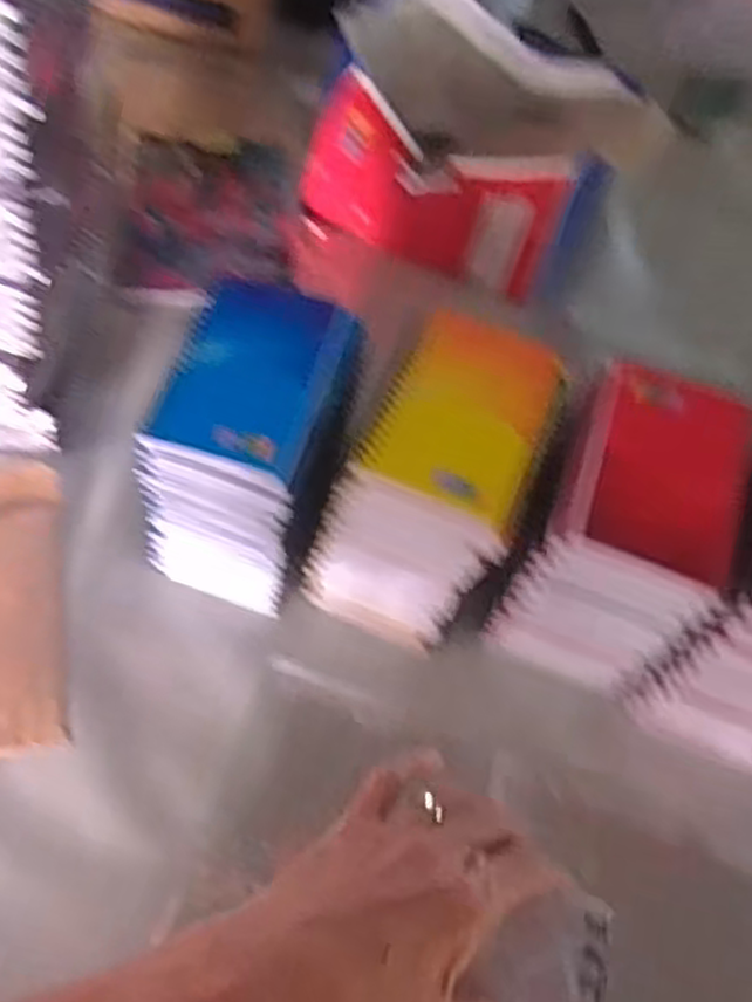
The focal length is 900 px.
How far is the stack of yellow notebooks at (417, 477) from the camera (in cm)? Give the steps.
Edge pixels: (506, 327), (372, 631)
Physical size ~ 21.0 cm
Apparent size = sqrt((506 - 372)**2 + (631 - 327)**2) = 332 px
Depth = focal length * physical size / apparent size = 900 * 21.0 / 332 = 56.9 cm
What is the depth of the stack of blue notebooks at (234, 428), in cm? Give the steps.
Edge pixels: (297, 290), (186, 587)
Physical size ~ 20.3 cm
Apparent size = sqrt((297 - 186)**2 + (587 - 290)**2) = 317 px
Depth = focal length * physical size / apparent size = 900 * 20.3 / 317 = 57.6 cm
